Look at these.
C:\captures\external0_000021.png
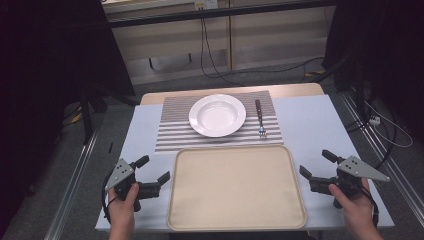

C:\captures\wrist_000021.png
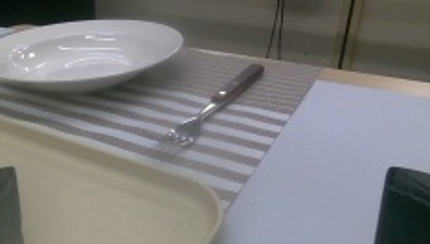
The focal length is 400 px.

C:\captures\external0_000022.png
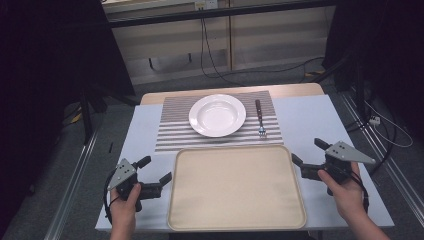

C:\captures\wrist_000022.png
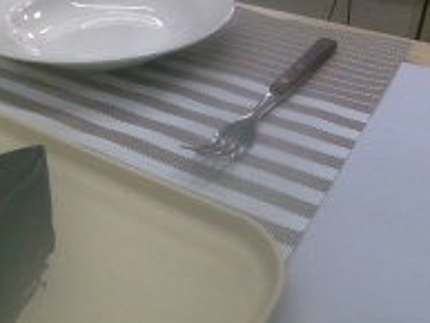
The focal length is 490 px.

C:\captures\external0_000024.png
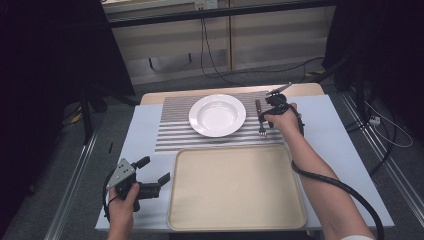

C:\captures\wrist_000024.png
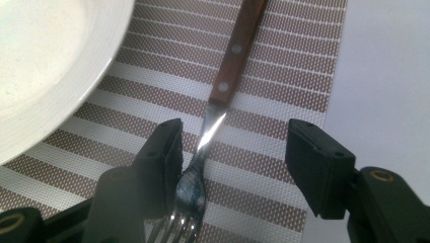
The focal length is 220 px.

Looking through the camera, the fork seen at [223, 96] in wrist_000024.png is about 13.4 centimetres away.
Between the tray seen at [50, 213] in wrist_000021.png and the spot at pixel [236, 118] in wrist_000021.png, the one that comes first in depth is the tray seen at [50, 213] in wrist_000021.png.
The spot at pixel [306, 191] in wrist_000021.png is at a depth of 25.4 centimetres.
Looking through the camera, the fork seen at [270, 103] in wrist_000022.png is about 32.5 centimetres away.
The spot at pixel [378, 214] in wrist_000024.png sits 5.3 centimetres from the camera.
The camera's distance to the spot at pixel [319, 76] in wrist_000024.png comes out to 13.5 centimetres.
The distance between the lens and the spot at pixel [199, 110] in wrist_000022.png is 31.9 centimetres.
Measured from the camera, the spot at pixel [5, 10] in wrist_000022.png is 39.1 centimetres away.
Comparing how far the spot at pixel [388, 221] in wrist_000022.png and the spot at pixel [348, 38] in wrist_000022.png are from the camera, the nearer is the spot at pixel [388, 221] in wrist_000022.png.
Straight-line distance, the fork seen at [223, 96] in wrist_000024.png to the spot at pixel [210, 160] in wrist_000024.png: 3.9 centimetres.
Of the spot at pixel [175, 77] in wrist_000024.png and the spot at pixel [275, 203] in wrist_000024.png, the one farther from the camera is the spot at pixel [175, 77] in wrist_000024.png.
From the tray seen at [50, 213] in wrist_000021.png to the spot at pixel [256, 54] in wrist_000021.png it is 142.8 centimetres.
